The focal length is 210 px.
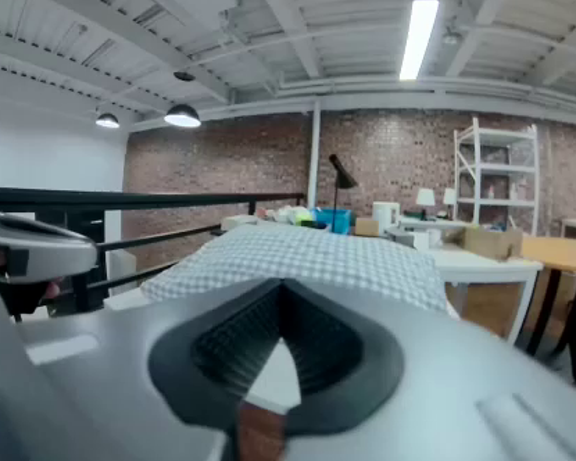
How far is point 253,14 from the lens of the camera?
59.15 inches

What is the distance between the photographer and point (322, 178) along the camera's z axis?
10.545 ft

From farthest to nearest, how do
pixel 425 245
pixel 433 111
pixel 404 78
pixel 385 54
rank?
pixel 433 111 → pixel 385 54 → pixel 404 78 → pixel 425 245

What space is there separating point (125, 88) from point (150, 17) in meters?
2.39

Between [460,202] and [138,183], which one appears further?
[138,183]

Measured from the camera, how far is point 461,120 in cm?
230.9

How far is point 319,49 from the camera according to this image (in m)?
2.11

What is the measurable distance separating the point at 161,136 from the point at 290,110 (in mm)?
3602

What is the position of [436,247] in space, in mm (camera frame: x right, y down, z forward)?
(835, 133, 1077)

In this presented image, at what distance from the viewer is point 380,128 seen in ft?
9.09

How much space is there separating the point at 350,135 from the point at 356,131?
10.9cm

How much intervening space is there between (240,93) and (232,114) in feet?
1.65

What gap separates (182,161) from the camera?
428.8 centimetres

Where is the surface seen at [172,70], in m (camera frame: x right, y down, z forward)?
(-1.726, -2.266, 2.233)

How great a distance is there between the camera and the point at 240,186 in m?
3.79

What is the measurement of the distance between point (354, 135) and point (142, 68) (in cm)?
391.2

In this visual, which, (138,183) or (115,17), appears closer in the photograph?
(115,17)

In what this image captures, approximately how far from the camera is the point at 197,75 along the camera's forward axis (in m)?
2.62

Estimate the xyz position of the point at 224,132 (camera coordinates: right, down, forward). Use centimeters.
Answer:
(-129.8, -192.5, 376.9)

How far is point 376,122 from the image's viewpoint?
2.78 metres

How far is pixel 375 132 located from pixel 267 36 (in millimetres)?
2075

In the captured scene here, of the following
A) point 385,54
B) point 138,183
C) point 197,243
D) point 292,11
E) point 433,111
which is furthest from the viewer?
point 138,183

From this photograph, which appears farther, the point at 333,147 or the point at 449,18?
the point at 333,147
